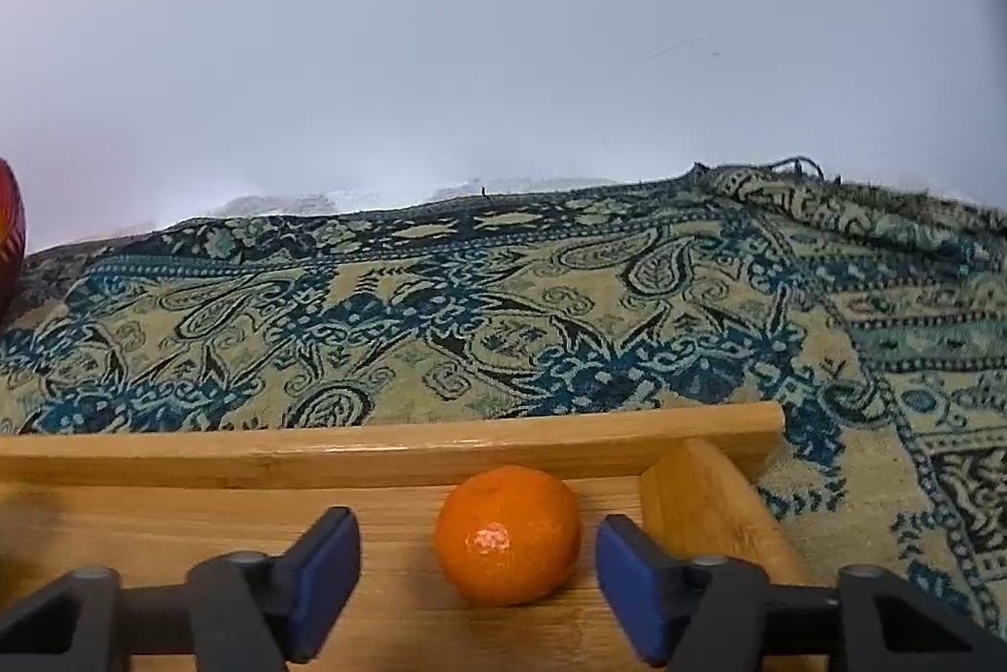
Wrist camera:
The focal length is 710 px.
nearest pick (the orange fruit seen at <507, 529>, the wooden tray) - the orange fruit
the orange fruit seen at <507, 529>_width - 0.036 m
